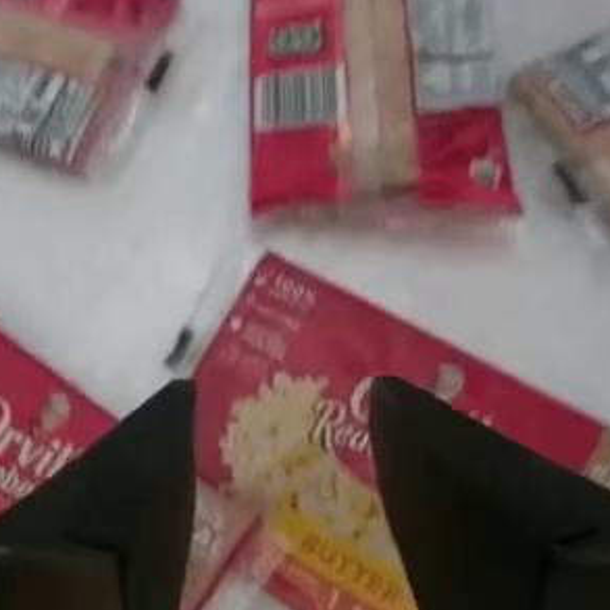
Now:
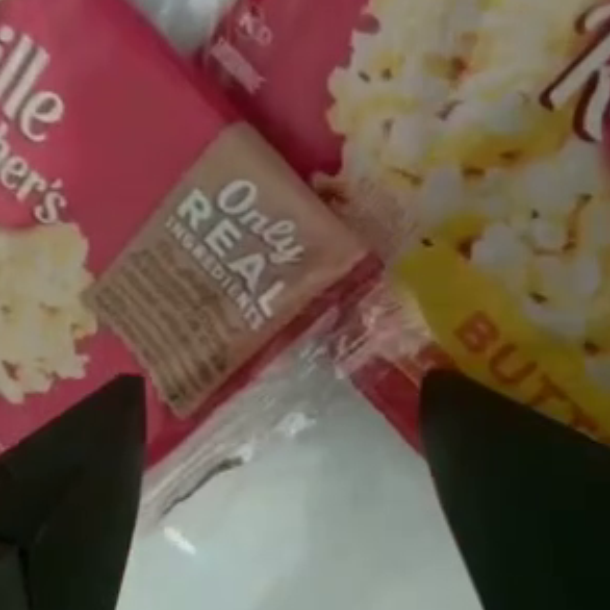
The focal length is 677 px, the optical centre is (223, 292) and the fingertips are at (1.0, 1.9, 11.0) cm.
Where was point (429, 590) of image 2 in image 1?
out of view
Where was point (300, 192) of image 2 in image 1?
[219, 494]
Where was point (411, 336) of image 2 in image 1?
[280, 552]
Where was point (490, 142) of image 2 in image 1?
[293, 457]
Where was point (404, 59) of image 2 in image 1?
[251, 430]
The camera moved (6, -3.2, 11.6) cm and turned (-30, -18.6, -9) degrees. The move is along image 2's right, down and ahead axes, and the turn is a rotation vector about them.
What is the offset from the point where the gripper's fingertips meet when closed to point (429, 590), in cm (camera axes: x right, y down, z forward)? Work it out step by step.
Same point in image 1: out of view, so can't triangulate
Estimated depth ≈ 11.8 cm
Right of the camera = (x - centre x) · depth / focal length = (429 - 223) · 11.8 / 677 = 3.6 cm
Down from the camera = (y - centre y) · depth / focal length = (590 - 292) · 11.8 / 677 = 5.2 cm
From the fingertips = (right, down, depth) - fingertips = (3.6, 5.2, 11.8) - (1.0, 1.9, 11.0) = (2.6, 3.3, 0.8) cm
Between the fingers? no
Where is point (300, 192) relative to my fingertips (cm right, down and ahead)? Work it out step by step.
Same point in image 1: (219, 494)
Lens distortion: small
With the camera's turn undone = (219, 494) rotated by (30, 18.6, 9) degrees = (445, 145)
Parallax in x = 445 - 300 = 145 px
Pixels from centre = 445 - 223 = 222 px
Depth = (focal length · move right - pixels from centre · move ahead) / parallax = (677 · 6 - 222 · 11.6) / 145 = (4062 - 2575.2) / 145 = 1486.8 / 145 = 10.3 cm
Right of the camera = (x - centre x) · depth / focal length = (300 - 223) · 10.3 / 677 = 1.2 cm
Down from the camera = (y - centre y) · depth / focal length = (192 - 292) · 10.3 / 677 = -1.5 cm
From the fingertips = (right, down, depth) - fingertips = (1.2, -1.5, 10.3) - (1.0, 1.9, 11.0) = (0.2, -3.4, -0.7) cm
Between the fingers? no
